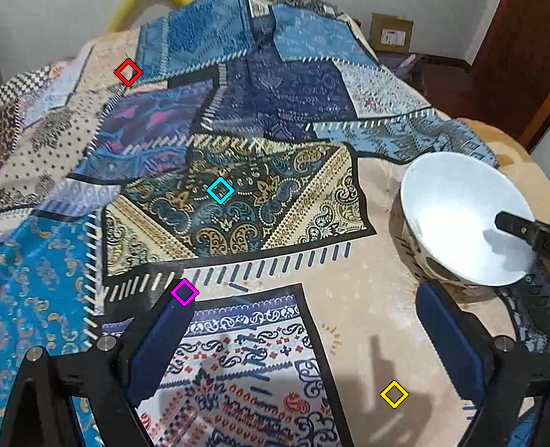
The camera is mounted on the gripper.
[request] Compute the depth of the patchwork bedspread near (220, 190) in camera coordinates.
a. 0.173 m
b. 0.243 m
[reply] b
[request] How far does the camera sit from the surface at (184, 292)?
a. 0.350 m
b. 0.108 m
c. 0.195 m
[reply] b
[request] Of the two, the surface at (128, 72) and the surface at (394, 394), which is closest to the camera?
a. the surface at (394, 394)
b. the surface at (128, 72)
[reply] a
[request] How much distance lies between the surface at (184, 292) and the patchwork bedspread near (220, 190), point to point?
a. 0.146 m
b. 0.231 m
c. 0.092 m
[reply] a
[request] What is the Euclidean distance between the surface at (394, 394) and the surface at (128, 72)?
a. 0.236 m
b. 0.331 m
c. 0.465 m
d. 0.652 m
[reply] d
